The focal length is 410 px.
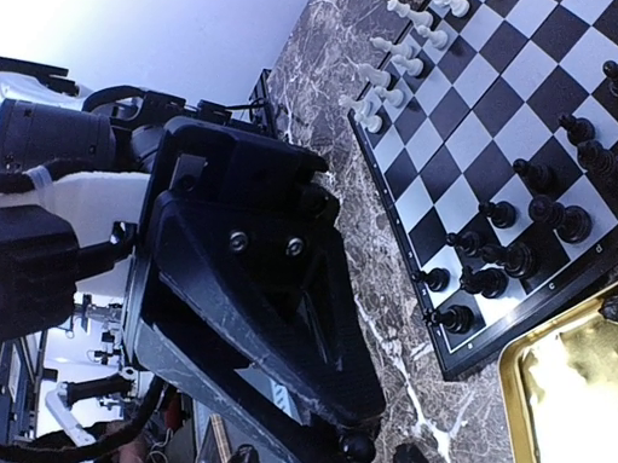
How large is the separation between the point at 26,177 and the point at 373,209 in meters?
0.299

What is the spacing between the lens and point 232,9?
68.1 centimetres

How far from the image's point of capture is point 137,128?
8.99 inches

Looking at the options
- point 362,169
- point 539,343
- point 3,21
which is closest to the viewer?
point 539,343

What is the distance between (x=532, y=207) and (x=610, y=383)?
0.096m

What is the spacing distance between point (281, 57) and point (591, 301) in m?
0.678

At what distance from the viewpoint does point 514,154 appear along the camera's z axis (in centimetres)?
21.9

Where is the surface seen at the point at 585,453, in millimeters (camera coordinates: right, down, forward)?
(137, 109, 152)

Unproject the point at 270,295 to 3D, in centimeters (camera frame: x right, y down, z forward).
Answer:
(-1.4, 2.2, 14.4)

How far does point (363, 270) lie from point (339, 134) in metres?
0.168

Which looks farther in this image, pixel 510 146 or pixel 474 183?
pixel 474 183

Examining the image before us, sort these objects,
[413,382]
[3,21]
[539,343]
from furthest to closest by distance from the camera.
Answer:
[3,21]
[413,382]
[539,343]

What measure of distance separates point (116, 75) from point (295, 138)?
1.444ft

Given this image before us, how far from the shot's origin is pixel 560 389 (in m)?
0.177

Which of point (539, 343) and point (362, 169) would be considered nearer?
point (539, 343)

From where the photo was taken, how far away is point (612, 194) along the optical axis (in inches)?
6.29

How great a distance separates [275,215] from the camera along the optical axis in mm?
141

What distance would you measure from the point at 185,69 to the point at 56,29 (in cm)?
27.6

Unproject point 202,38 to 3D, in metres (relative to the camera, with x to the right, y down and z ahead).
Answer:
(-0.203, -0.368, 0.715)

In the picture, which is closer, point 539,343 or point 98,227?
point 98,227

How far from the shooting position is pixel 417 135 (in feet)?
1.000

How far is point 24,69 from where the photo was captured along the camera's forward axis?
343 millimetres

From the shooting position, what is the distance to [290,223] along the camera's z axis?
141mm
